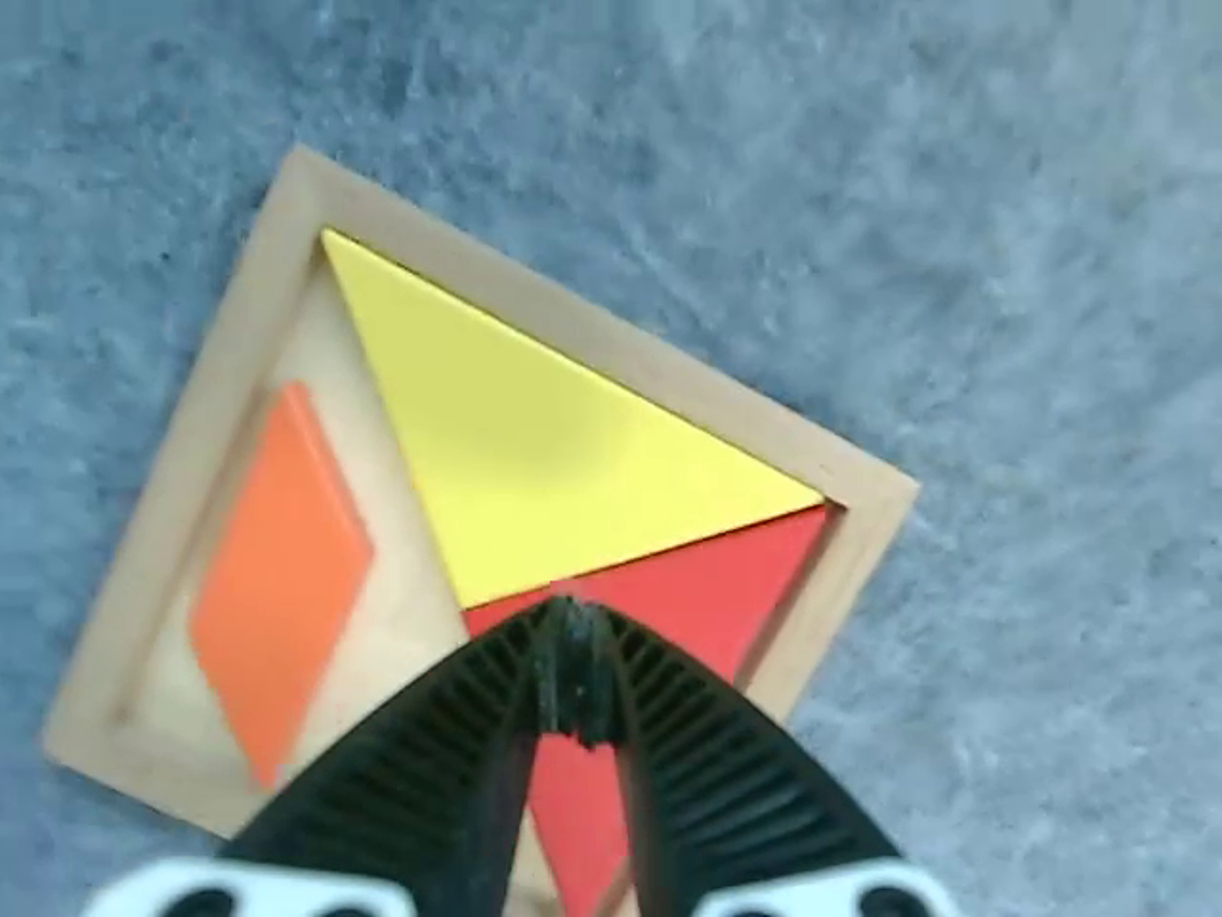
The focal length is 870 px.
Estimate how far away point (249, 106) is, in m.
0.156
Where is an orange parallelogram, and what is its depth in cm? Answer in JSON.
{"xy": [283, 575], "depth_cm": 16.7}
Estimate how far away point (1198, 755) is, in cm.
18.5
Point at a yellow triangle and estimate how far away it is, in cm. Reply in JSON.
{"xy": [537, 449], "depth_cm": 16.3}
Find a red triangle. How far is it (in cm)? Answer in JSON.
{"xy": [709, 595], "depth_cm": 17.0}
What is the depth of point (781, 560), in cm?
17.0
